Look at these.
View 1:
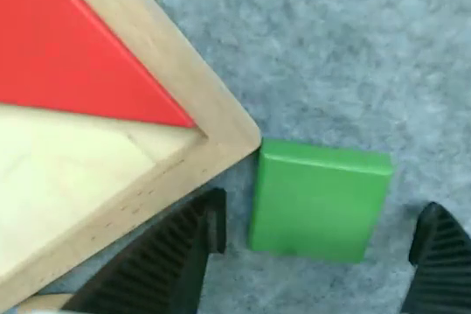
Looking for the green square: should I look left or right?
Right

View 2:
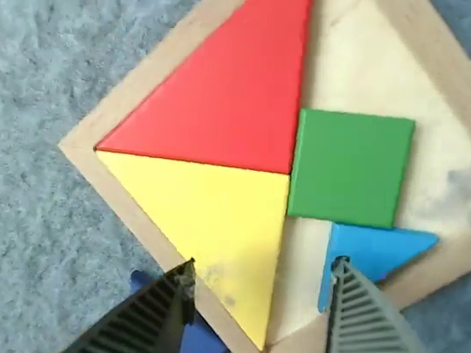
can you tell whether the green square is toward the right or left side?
Right

